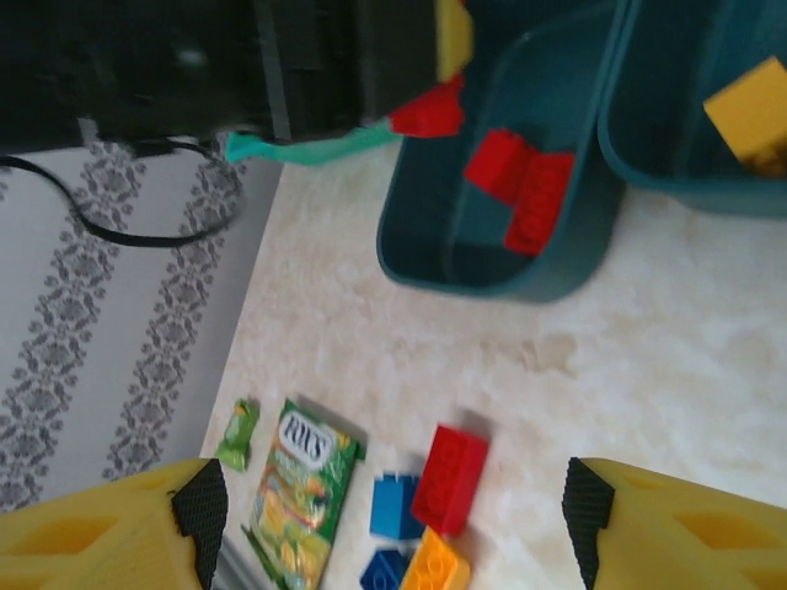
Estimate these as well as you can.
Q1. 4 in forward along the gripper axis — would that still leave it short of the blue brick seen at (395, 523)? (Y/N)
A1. Y

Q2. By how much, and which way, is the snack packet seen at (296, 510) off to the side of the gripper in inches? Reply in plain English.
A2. 3 in to the left to line up with the snack packet seen at (296, 510).

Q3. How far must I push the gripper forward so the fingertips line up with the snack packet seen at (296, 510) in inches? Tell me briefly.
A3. Something like 9 in.

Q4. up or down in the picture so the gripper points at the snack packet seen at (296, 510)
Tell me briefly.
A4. Down, in the image.

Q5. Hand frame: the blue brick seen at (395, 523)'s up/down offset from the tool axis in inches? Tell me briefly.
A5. Jog 8 in down.

